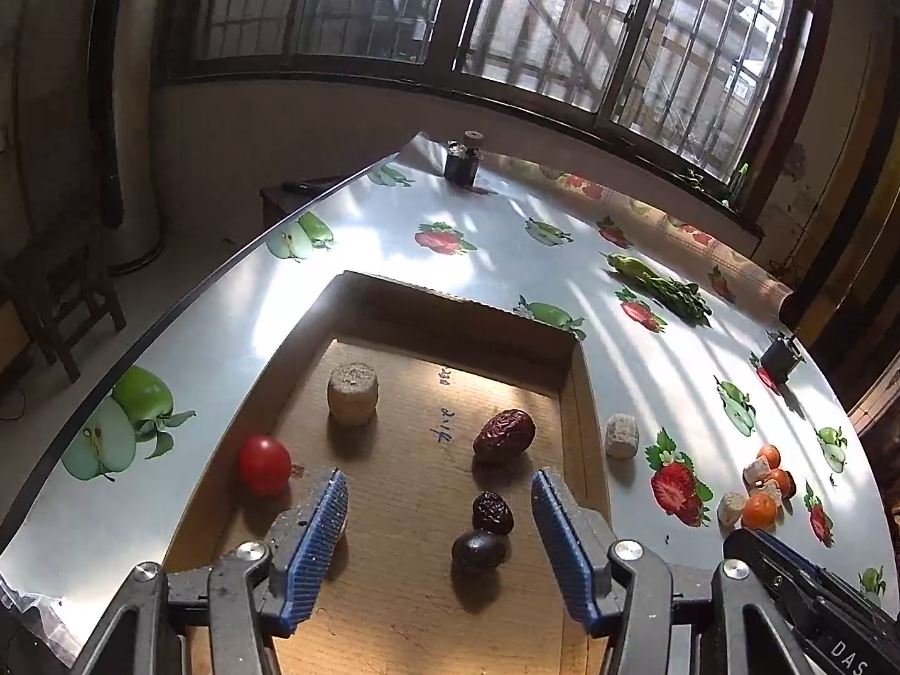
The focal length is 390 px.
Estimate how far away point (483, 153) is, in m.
0.656
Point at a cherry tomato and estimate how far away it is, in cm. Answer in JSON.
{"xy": [265, 460], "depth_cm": 18.2}
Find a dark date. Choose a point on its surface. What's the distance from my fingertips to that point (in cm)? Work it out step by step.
Where the fingertips would meet: pixel (439, 473), depth ≈ 13.1 cm
Dark date: pixel (509, 432), depth ≈ 23.4 cm
Ahead = object depth - fingertip depth = 23.4 - 13.1 = 10.3 cm
Right of the fingertips ≈ 4.3 cm
Down from the fingertips ≈ 0.2 cm
Distance = sqrt(ahead^2 + right^2 + down^2) = sqrt(10.3^2 + 4.3^2 + 0.2^2) = 11.2 cm
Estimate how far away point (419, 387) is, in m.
0.275
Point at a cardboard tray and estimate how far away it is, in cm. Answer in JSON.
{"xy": [411, 662], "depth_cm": 14.9}
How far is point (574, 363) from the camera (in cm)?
29.5
